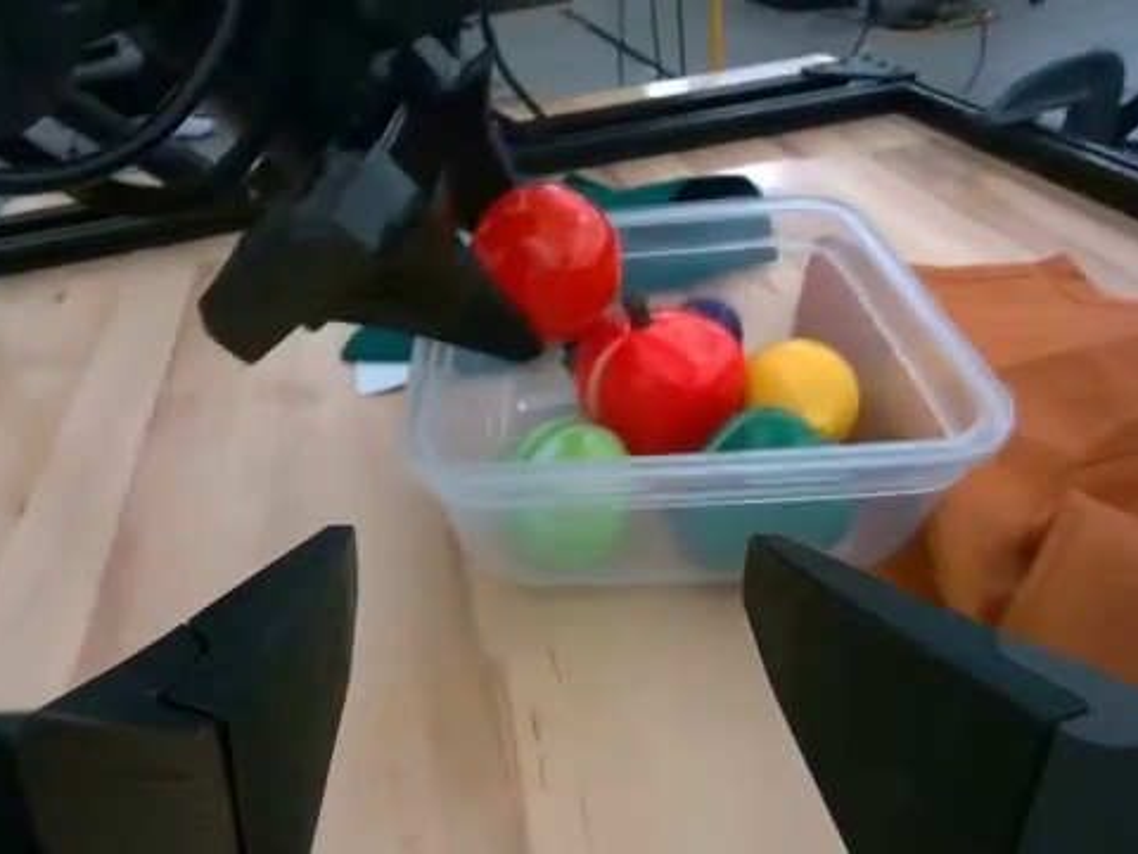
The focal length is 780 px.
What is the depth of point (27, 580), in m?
0.300
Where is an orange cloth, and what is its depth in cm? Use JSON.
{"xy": [1072, 546], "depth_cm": 17.3}
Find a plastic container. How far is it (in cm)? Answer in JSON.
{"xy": [788, 257], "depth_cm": 33.7}
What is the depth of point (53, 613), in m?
0.285
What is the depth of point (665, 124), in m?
0.567
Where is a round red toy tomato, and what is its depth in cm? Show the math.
Pixel: (544, 245)
Opposite edges: (505, 194), (601, 311)
Size in the image = sqrt((601 - 505)^2 + (311 - 194)^2) = 151 px
Physical size ≈ 5.1 cm
Depth = focal length * physical size / size in the image = 780 * 5.1 / 151 = 26.3 cm
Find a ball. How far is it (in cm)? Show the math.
Pixel: (802, 380)
Opposite edges: (749, 360), (859, 405)
Size in the image = sqrt((859 - 749)^2 + (405 - 360)^2) = 119 px
Physical size ≈ 4.0 cm
Depth = focal length * physical size / size in the image = 780 * 4.0 / 119 = 26.2 cm
